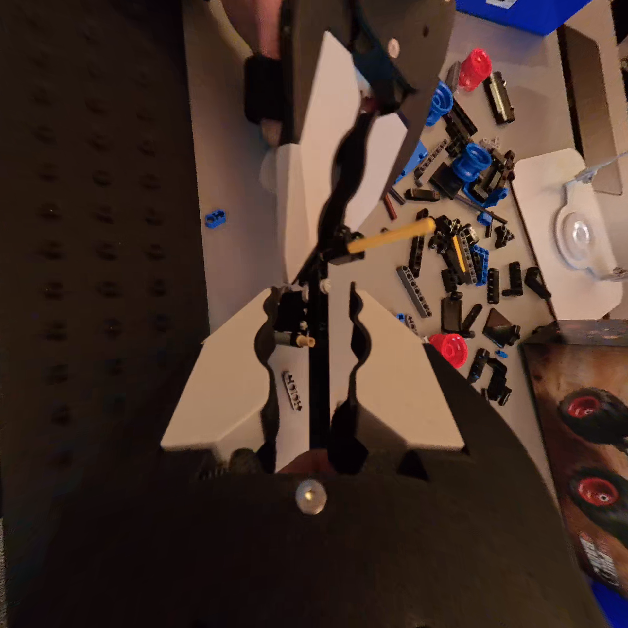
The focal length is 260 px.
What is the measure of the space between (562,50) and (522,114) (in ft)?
0.59

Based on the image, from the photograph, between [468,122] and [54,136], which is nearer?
[54,136]

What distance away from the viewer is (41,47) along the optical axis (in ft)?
0.48

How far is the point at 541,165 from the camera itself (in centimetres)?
33.3

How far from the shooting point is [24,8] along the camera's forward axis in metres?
0.14

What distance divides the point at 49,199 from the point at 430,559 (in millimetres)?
214

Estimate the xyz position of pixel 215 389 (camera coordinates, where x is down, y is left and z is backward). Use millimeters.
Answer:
(22, 28, -75)

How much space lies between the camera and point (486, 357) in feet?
0.87

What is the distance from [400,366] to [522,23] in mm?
525

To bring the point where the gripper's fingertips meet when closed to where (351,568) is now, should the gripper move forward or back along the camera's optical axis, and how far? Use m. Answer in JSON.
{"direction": "back", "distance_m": 0.111}

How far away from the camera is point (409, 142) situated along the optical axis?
14.8 centimetres

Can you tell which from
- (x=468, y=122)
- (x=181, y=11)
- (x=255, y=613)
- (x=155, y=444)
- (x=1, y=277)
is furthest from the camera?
(x=468, y=122)

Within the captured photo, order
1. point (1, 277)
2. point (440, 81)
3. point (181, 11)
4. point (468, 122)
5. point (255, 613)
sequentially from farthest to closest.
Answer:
1. point (468, 122)
2. point (440, 81)
3. point (181, 11)
4. point (1, 277)
5. point (255, 613)

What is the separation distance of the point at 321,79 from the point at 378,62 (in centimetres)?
3.8

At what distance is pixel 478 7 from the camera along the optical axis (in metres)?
0.30

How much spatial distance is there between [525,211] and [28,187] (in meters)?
0.44

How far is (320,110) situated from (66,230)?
146mm

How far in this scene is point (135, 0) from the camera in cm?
16.6

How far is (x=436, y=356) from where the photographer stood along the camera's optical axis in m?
0.09

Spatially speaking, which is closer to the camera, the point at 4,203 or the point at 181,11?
the point at 4,203

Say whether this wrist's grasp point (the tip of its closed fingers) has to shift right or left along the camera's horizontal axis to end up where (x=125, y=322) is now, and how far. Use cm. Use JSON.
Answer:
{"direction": "left", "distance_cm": 10.7}

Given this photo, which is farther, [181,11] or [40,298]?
[181,11]

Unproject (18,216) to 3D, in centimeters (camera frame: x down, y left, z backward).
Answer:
(-5.0, 15.3, -13.6)

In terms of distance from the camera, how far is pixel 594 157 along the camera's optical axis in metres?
0.39

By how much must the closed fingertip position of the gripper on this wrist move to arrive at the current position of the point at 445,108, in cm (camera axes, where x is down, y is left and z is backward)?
(-19.2, -13.3, -11.3)

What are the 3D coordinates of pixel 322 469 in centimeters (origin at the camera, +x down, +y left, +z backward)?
(10.7, -0.6, -18.1)

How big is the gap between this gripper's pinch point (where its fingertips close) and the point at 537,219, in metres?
0.34
